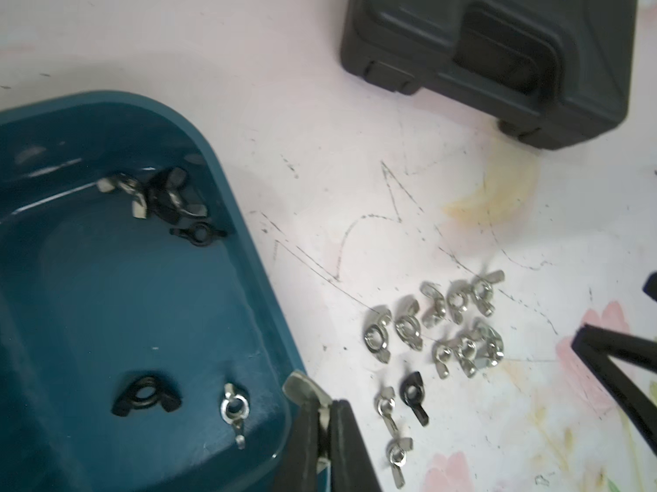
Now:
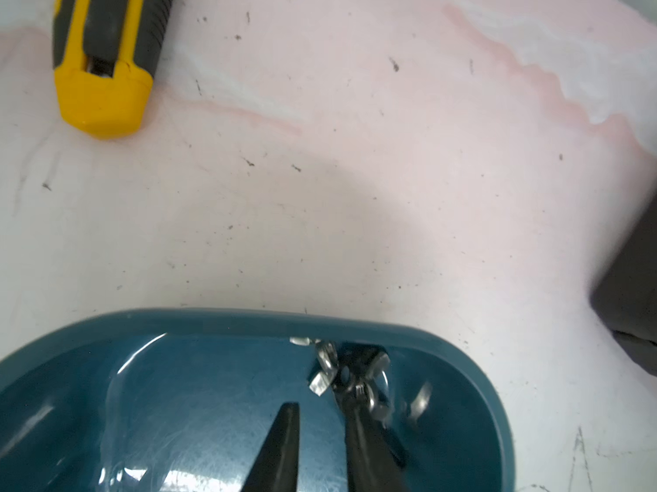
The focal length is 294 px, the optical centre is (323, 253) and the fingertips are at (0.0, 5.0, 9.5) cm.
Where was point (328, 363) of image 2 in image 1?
[136, 194]
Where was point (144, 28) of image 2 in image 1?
out of view
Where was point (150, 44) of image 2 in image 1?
out of view
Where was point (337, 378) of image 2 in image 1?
[150, 201]
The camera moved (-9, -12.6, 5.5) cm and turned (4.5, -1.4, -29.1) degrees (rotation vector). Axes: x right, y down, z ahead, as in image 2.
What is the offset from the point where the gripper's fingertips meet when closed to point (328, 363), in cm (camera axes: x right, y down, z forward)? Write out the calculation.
Match in image 1: (136, 194)
Lens distortion: small
Corrected for the turn = (136, 194) rotated by (-4.5, 1.4, 29.1) degrees = (194, 139)
Parallax in y = 139 - 363 = -224 px
Pixels from centre = 139 - 253 = -114 px
Depth = (focal length * move down - pixels from centre * move ahead) / parallax = (294 * (-12.6) - (-114) * 5.5) / (-224) = (-3704.4 - (-627)) / (-224) = -3077.4 / (-224) = 13.7 cm
Right of the camera ~ 0.2 cm
Down from the camera ~ 4.8 cm
Offset = (right, down, depth) - fingertips = (0.2, 4.8, 13.7) - (0.0, 5.0, 9.5) = (0.2, -0.2, 4.2) cm
Is that point where the fingertips would close? no
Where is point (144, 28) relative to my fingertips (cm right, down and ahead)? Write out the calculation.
Match in image 1: out of view, so can't triangulate
Depth ~ 11.8 cm
Right of the camera ~ -7.2 cm
Down from the camera ~ -8.5 cm
Offset = (right, down, depth) - fingertips = (-7.2, -8.5, 11.8) - (0.0, 5.0, 9.5) = (-7.2, -13.5, 2.3) cm
Is that point where the fingertips would close? no
